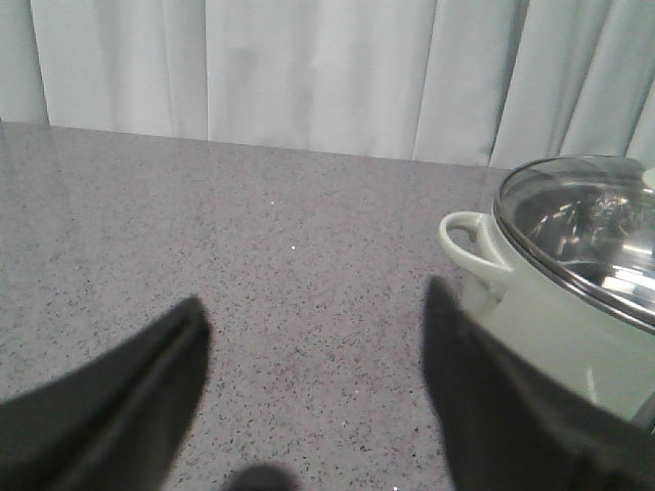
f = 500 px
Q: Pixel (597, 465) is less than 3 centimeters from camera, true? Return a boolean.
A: False
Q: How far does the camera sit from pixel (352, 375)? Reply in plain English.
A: Roughly 38.9 centimeters.
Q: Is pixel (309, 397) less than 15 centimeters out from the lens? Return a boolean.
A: False
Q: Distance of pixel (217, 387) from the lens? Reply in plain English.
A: It's roughly 37.2 centimeters from the lens.
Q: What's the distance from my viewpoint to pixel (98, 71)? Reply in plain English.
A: 75.7 centimeters.
